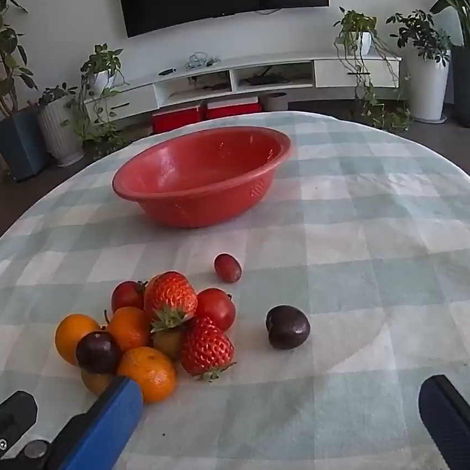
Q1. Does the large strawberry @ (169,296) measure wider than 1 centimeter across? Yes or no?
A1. Yes.

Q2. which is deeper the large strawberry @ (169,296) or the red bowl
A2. The red bowl.

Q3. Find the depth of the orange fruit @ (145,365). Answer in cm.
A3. 18.7 centimeters.

